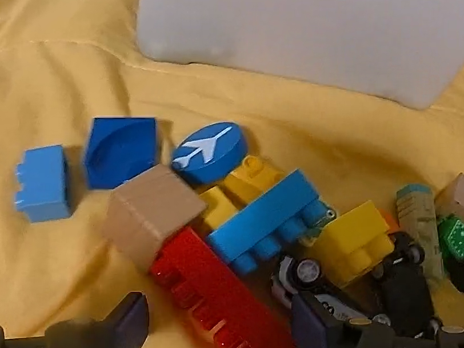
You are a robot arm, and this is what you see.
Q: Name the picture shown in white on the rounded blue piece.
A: an airplane
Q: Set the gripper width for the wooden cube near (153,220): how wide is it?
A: 4.0 centimeters, roughly.
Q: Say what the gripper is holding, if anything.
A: nothing
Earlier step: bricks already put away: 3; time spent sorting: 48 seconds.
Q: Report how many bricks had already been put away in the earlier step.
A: 3 bricks
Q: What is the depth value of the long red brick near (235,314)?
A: 15.6 centimeters.
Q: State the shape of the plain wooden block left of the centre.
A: a cube
